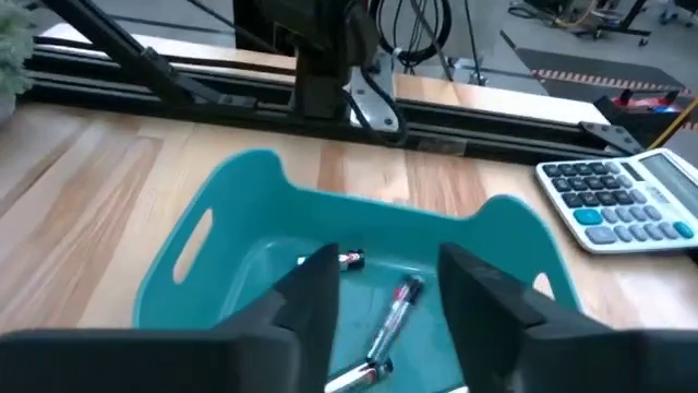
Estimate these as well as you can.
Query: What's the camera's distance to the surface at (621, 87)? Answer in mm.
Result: 2658 mm
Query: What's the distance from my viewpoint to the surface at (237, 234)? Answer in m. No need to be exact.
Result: 0.23 m
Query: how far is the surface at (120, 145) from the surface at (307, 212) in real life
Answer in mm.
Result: 201 mm
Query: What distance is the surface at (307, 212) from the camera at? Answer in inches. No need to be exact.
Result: 10 in
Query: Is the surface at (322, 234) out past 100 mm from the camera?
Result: yes
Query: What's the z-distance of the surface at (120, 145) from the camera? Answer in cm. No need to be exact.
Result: 32 cm
